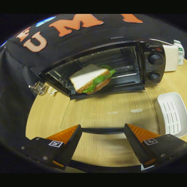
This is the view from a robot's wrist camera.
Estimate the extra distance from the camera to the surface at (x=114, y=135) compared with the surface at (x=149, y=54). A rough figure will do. Behind the surface at (x=149, y=54), at a greater camera distance, sits the surface at (x=114, y=135), by 62mm.
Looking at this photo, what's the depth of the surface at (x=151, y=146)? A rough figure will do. The camera sees the surface at (x=151, y=146) at a depth of 53mm.
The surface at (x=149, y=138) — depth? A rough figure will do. The camera sees the surface at (x=149, y=138) at a depth of 73mm.
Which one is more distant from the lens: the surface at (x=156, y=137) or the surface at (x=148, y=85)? Measured from the camera, the farther of the surface at (x=156, y=137) and the surface at (x=148, y=85) is the surface at (x=148, y=85).
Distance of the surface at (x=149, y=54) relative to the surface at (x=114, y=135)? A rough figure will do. The estimated distance from the surface at (x=149, y=54) to the surface at (x=114, y=135) is 237mm.
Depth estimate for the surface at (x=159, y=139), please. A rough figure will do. The surface at (x=159, y=139) appears at a camera distance of 59mm.
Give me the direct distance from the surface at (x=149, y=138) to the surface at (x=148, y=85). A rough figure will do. The surface at (x=149, y=138) and the surface at (x=148, y=85) sit about 207mm from each other.
